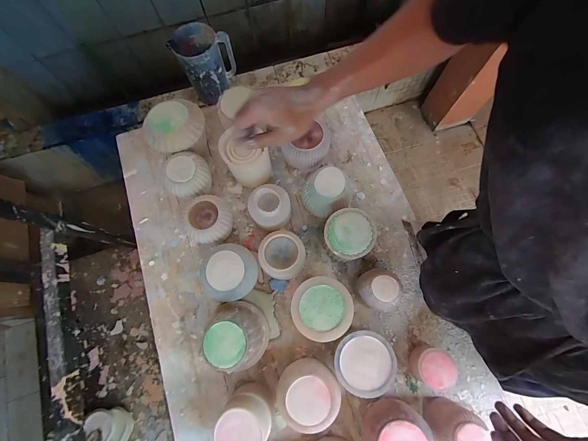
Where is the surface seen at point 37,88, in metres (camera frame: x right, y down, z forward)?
(-1.221, -0.627, 1.310)

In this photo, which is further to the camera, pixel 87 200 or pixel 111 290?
pixel 87 200

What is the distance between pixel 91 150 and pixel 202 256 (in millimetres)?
998

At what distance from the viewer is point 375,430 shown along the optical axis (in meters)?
0.427

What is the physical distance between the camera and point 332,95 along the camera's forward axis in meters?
0.378

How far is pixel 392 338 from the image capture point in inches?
21.03

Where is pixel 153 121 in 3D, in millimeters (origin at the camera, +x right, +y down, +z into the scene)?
(-286, -200, 558)

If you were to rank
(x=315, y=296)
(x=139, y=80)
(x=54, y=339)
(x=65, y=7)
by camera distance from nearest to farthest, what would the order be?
(x=315, y=296)
(x=54, y=339)
(x=65, y=7)
(x=139, y=80)

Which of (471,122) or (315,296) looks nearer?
(315,296)

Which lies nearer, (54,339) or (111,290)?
(54,339)

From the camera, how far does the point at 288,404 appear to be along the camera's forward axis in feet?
1.397

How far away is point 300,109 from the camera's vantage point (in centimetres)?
37.8

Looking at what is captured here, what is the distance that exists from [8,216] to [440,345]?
3.137ft

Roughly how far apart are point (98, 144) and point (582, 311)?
1511mm

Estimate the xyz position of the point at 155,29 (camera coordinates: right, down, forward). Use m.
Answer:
(-0.641, -0.886, 1.279)

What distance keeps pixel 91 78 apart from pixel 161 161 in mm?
1055

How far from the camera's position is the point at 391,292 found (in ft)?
1.581

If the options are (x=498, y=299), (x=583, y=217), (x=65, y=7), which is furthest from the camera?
(x=65, y=7)

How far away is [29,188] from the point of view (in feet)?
4.149

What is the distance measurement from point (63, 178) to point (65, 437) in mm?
1152

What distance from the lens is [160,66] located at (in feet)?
4.334

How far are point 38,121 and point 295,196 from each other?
1.459 m

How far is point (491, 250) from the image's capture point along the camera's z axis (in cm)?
36.9
